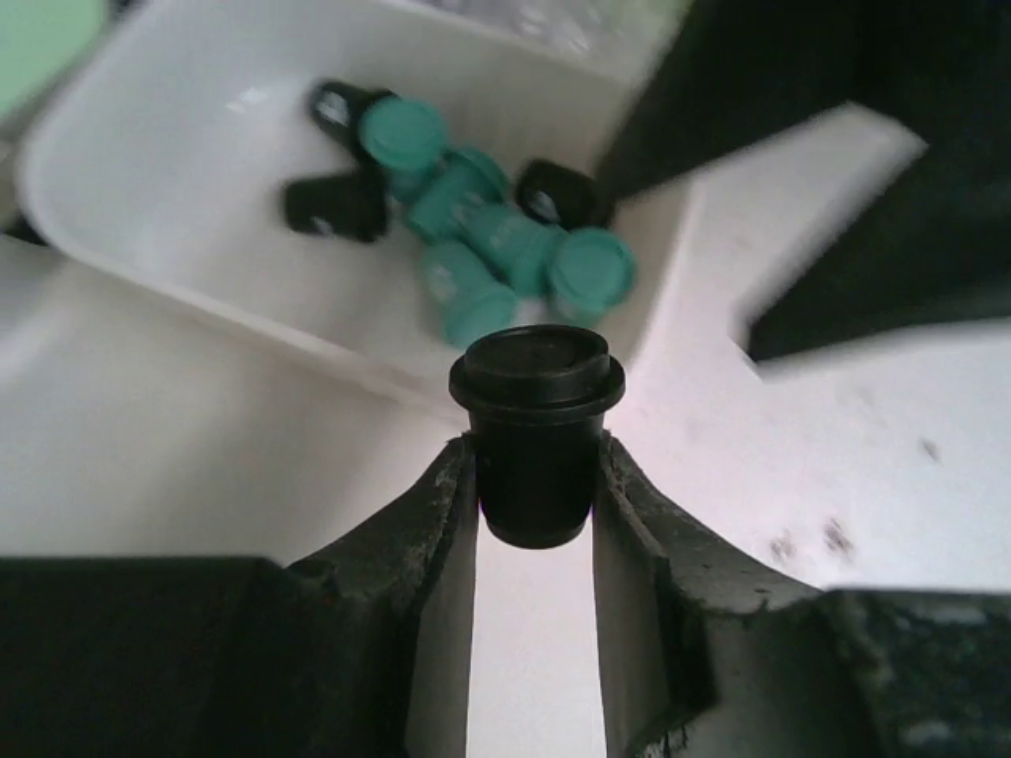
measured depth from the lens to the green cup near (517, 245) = 26.9 centimeters.
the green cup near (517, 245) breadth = 2.9 centimeters.
